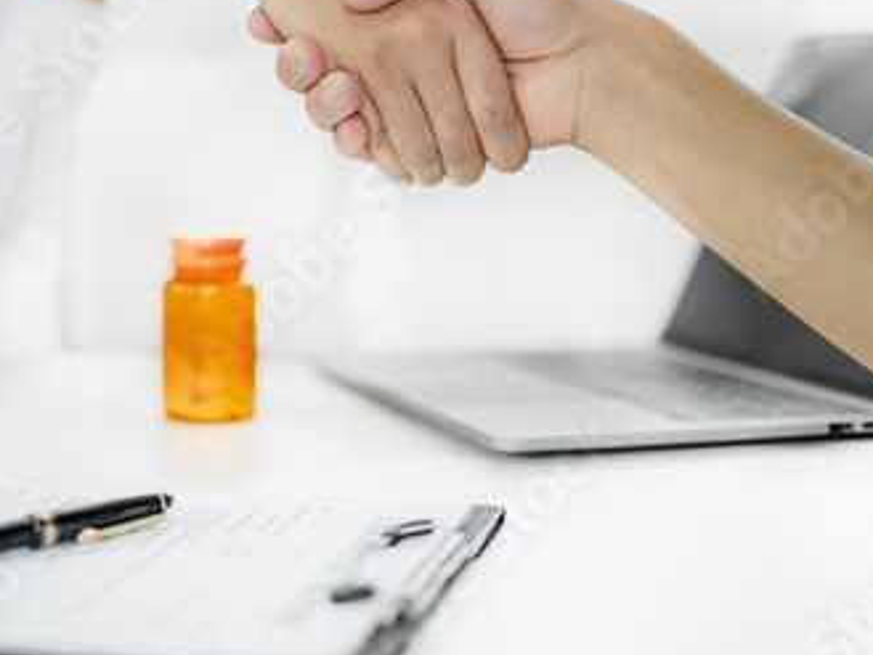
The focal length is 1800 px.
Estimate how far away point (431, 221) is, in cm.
117.5
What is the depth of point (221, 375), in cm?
93.4
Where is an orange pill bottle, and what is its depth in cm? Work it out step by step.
Location: (208, 332)
Edges: (208, 239), (210, 420)
Size in the image = sqrt((210 - 208)^2 + (420 - 239)^2) = 181 px
Real size: about 9.4 cm
Depth = focal length * real size / size in the image = 1800 * 9.4 / 181 = 93.5 cm
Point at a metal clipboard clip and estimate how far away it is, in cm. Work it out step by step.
Location: (372, 544)
Edges: (333, 600), (431, 521)
Size in the image = sqrt((431 - 333)^2 + (600 - 521)^2) = 126 px
Real size: about 4.3 cm
Depth = focal length * real size / size in the image = 1800 * 4.3 / 126 = 61.4 cm
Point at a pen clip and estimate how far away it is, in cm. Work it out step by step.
Location: (118, 529)
Edges: (78, 539), (165, 513)
Size in the image = sqrt((165 - 78)^2 + (539 - 513)^2) = 91 px
Real size: about 3.4 cm
Depth = focal length * real size / size in the image = 1800 * 3.4 / 91 = 67.3 cm
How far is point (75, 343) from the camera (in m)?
1.21
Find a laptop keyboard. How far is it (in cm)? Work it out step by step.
Location: (683, 388)
Edges: (521, 361), (863, 412)
Size in the image = sqrt((863 - 521)^2 + (412 - 361)^2) = 346 px
Real size: about 18.5 cm
Depth = focal length * real size / size in the image = 1800 * 18.5 / 346 = 96.2 cm
